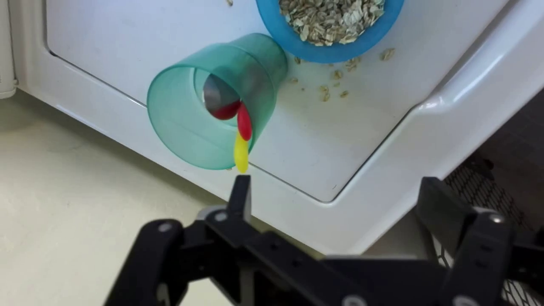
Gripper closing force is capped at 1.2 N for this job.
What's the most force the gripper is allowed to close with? 1.2 N
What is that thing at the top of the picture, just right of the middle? A blue bowl of flakes
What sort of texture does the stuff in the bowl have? Dry and flaky
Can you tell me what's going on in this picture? A black gripper is held above a white surface with a translucent green cup lying on its side, which has red and yellow items at its mouth, next to a blue bowl of oat-like flakes.
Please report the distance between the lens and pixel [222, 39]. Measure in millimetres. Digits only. 338
